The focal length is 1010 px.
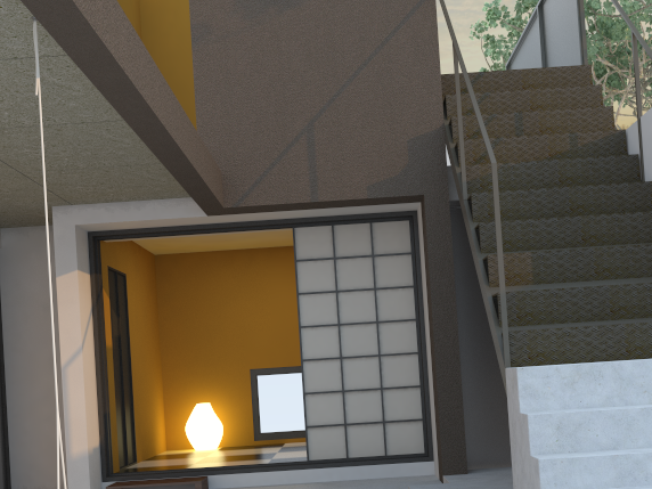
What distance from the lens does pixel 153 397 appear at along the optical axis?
9.92m

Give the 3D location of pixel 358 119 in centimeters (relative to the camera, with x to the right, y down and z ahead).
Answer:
(23, -88, 724)

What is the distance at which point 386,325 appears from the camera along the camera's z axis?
782 cm

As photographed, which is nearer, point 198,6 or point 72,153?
point 72,153

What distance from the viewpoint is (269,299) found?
10570 millimetres

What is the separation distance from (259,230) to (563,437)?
170 inches

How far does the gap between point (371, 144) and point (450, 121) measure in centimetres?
58

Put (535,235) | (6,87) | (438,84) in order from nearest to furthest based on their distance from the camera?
(6,87) → (535,235) → (438,84)

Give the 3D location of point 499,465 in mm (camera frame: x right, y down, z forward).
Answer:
(1288, 1634, 7315)

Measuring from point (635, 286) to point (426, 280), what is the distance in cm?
218

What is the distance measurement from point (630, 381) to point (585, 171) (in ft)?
6.77

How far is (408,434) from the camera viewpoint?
7713mm

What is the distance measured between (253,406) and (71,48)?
7.14m

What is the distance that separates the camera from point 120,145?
5.79m

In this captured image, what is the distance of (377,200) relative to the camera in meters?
7.26

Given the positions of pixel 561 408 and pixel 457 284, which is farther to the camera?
pixel 457 284

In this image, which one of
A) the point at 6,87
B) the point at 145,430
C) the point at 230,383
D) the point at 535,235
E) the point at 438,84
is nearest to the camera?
the point at 6,87

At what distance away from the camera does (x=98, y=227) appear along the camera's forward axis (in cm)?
768

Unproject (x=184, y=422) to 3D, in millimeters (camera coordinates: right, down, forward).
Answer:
(-1486, 1859, 10420)

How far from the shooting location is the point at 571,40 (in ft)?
26.8

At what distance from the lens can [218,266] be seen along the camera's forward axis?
10.6 m

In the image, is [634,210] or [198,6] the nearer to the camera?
[634,210]

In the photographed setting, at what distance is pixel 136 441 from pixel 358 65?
13.0 ft
